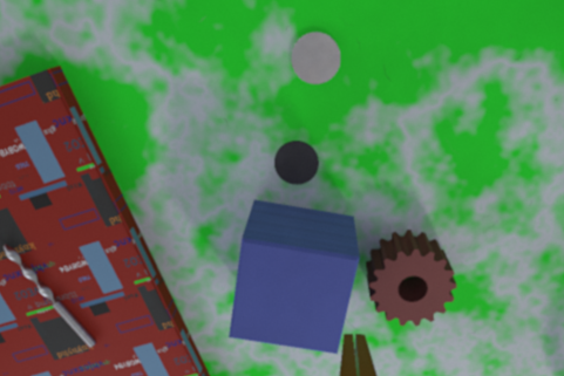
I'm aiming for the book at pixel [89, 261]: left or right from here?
Left.
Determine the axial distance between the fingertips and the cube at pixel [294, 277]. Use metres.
0.07 m.
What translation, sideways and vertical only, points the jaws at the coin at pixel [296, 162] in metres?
Left: 0.02 m; up: 0.02 m.
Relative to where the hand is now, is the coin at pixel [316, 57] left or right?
Left.
